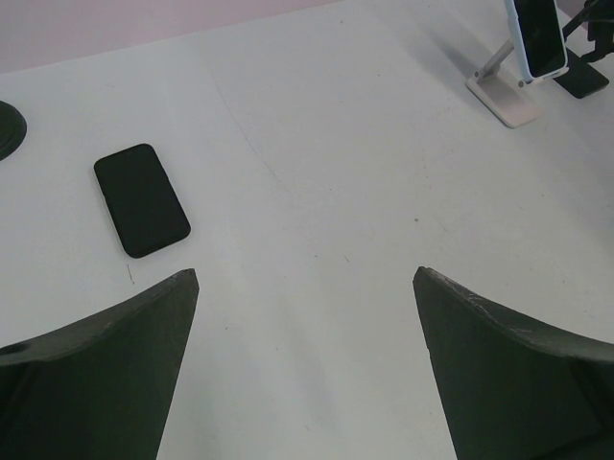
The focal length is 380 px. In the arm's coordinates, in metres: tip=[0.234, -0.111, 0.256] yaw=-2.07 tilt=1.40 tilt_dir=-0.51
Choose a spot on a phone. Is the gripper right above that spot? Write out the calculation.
Phone: pixel (146, 210)
Spot straight below the gripper: (296, 377)
Error right in the picture: about -0.178 m
Error up in the picture: about 0.180 m
Picture right, in the arm's axes = (cos(yaw), sin(yaw)) = (cos(-2.07), sin(-2.07)) = (-0.479, -0.878)
Picture up, in the arm's axes = (-sin(yaw), cos(yaw)) = (0.878, -0.479)
Move = error right * picture right + error up * picture up = -0.178 * (-0.479, -0.878) + 0.180 * (0.878, -0.479) = (0.243, 0.070) m
New position = tip + move = (0.234, -0.111) + (0.243, 0.070) = (0.477, -0.041) m
Length of the move = sqrt(0.243^2 + 0.070^2) = 0.253 m
Lined up (within 0.02 m)? 0.253 >= 0.02, so no
